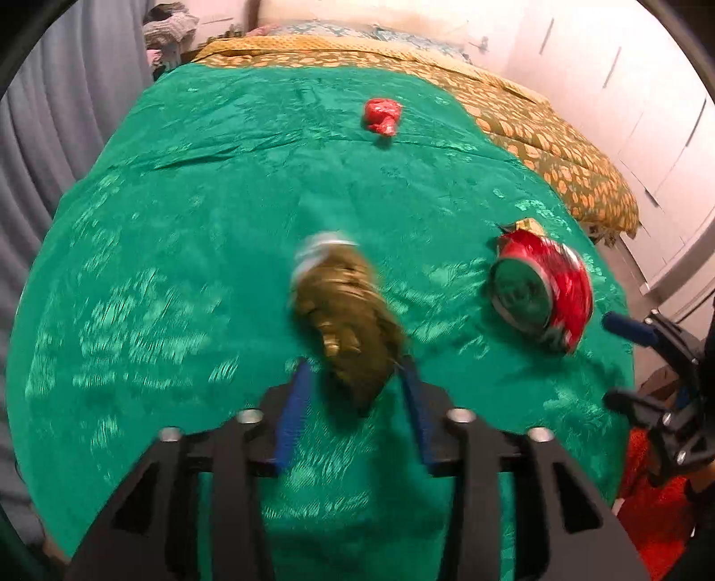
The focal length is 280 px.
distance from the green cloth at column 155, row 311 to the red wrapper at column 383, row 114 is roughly 0.32 meters
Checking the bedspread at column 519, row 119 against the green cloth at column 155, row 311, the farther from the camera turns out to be the bedspread.
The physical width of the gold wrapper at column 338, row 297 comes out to 0.03 meters.
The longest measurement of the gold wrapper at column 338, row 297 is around 0.07 meters.
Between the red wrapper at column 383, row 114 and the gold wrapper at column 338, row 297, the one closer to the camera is the gold wrapper.
